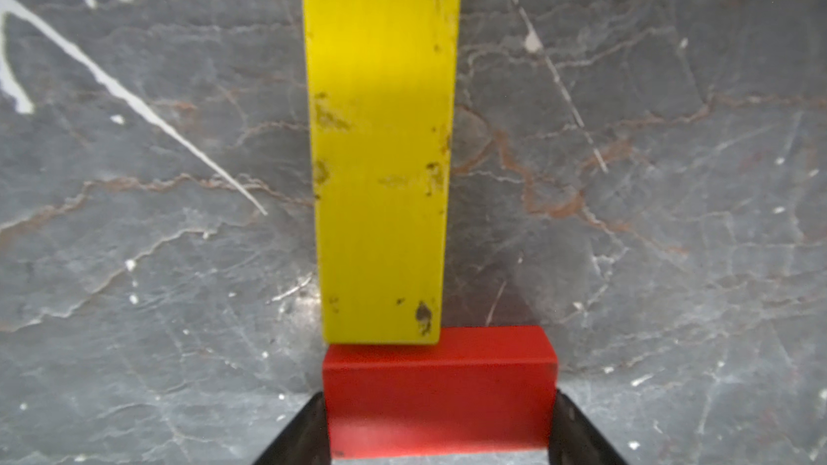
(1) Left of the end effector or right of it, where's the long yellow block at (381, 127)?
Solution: Left.
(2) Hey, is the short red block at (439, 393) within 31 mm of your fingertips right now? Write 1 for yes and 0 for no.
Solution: 1
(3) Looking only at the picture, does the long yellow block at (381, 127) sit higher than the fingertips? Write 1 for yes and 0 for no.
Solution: 1.
